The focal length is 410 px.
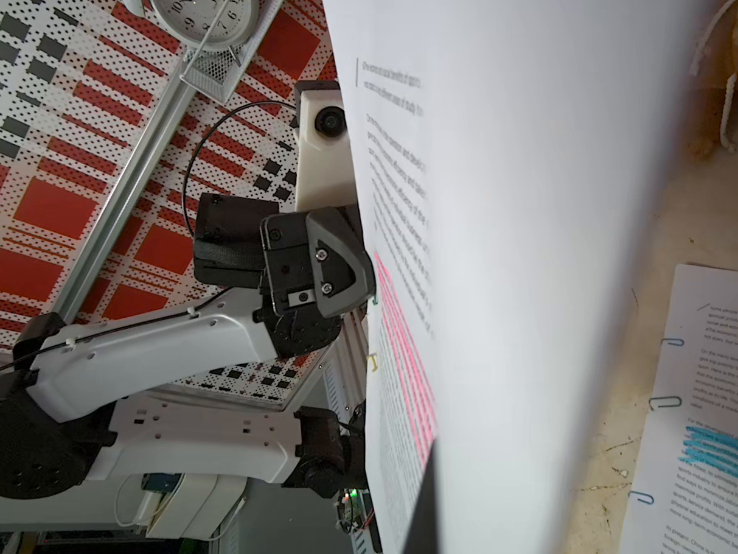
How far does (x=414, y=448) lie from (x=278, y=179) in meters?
0.644

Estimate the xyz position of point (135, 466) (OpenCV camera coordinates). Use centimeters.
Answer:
(-21.6, 16.7, 47.3)

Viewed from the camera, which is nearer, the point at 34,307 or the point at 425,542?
the point at 425,542

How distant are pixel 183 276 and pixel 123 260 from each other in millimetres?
83

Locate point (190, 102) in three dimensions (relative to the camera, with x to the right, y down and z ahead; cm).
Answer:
(-23.6, -22.6, 60.8)

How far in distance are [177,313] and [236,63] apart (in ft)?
0.968

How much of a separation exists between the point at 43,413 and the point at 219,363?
0.430 feet

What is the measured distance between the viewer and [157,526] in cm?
97.7

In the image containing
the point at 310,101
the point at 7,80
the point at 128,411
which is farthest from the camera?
the point at 7,80

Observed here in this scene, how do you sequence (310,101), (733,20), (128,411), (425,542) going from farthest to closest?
(128,411), (733,20), (310,101), (425,542)

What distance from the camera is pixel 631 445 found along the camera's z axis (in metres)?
0.353

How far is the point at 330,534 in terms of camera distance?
0.689 meters

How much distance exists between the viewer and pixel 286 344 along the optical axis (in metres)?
0.399

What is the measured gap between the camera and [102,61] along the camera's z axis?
58.3 centimetres

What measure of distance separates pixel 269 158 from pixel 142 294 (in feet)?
1.001

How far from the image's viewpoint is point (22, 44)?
22.18 inches

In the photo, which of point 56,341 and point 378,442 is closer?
point 378,442

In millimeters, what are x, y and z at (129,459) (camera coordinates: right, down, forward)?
(-219, 159, 467)

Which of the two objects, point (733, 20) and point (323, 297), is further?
point (733, 20)

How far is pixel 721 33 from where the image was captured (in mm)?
307

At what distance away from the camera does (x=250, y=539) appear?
0.900m

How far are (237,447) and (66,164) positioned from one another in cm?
43.6

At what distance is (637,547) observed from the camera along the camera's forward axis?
12.97 inches
